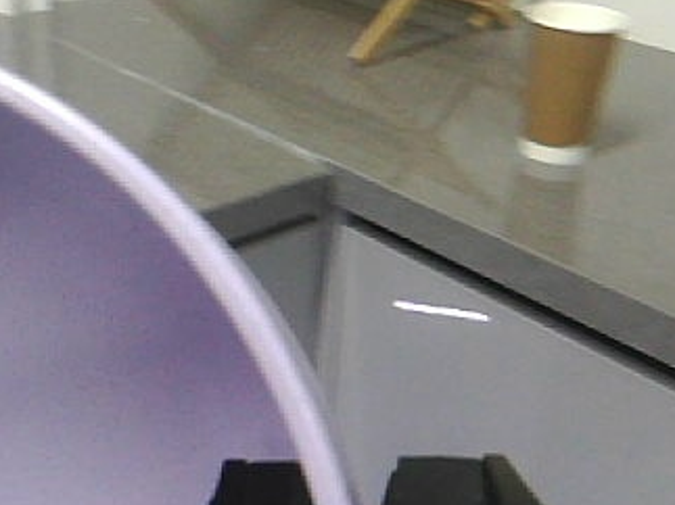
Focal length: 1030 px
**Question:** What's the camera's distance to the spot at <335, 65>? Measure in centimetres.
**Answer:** 121.9

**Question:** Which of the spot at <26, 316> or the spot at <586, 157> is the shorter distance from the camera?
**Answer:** spot at <26, 316>

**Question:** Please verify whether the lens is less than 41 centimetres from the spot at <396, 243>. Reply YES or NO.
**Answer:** NO.

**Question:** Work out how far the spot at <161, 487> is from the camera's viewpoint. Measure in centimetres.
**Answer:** 15.7

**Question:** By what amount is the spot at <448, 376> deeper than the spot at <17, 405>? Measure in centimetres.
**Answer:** 78.4

